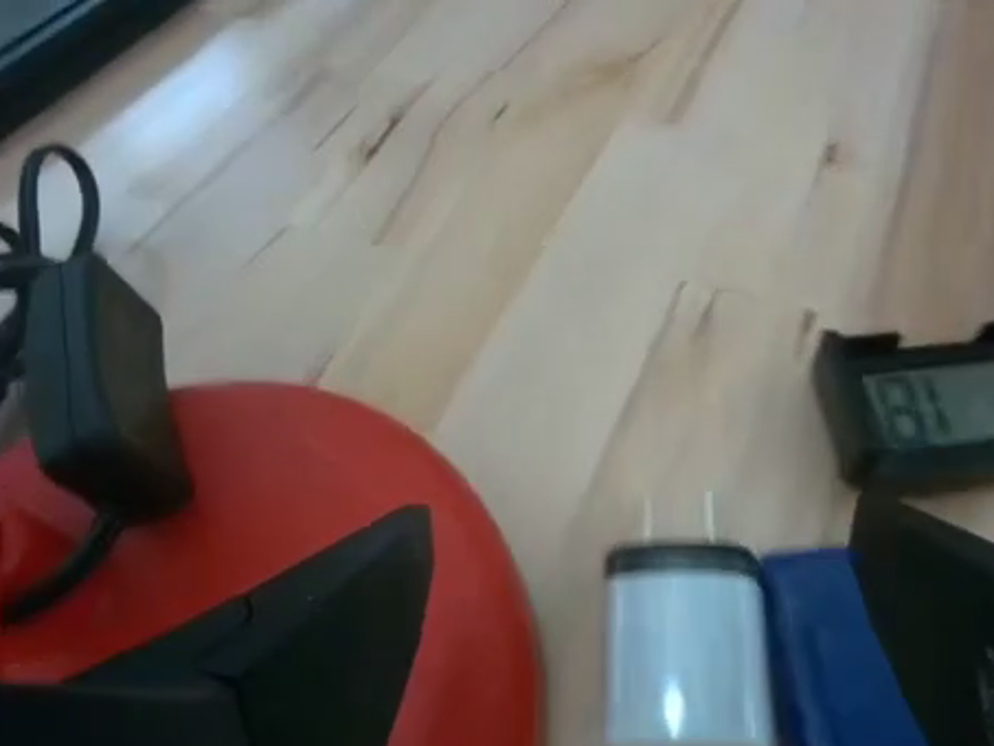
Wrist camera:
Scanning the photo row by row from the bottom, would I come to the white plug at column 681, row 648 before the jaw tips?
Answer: Yes.
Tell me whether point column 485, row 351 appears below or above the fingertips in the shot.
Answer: Above.
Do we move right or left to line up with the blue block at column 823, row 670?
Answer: Right.
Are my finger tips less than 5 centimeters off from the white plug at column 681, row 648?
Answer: Yes.
